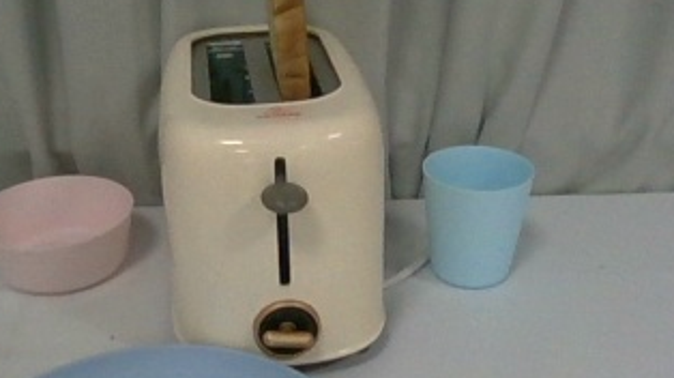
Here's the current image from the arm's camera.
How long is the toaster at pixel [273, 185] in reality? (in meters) Approx. 0.18 meters
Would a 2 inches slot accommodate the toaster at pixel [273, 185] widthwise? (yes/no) No
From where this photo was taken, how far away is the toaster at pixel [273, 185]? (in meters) Approx. 0.46 meters
